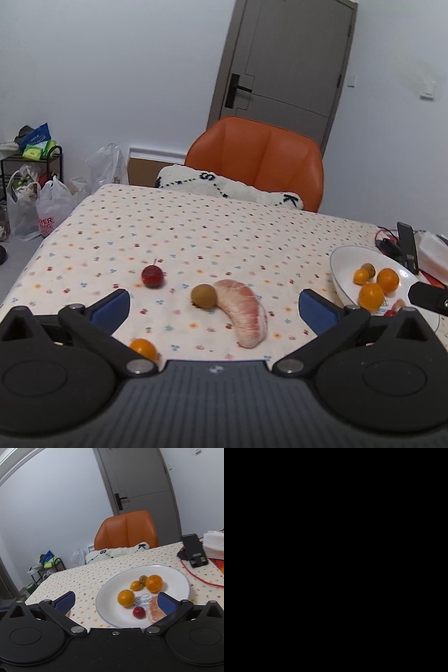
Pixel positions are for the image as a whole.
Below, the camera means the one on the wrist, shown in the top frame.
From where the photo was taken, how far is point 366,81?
1.28m

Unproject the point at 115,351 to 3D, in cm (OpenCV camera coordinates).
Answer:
(-3.1, 3.7, 6.3)

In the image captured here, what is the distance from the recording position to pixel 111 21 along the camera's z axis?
116.3cm

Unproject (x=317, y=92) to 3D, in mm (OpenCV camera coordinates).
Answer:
(664, -931, 1569)

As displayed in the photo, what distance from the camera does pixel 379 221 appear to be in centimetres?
118.3

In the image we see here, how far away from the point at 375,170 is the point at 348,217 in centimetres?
33.9

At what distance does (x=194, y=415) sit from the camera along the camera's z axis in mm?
42

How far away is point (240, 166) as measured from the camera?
0.89 m

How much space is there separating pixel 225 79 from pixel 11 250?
5.661ft

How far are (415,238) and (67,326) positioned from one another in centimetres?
69.4

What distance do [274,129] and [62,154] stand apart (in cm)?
149.7

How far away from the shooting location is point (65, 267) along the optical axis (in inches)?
10.36

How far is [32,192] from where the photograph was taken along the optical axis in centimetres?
119.4

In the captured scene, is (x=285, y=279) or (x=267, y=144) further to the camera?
(x=267, y=144)

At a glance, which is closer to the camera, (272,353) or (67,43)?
(272,353)

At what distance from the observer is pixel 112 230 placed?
355 millimetres

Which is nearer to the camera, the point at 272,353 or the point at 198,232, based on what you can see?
the point at 272,353

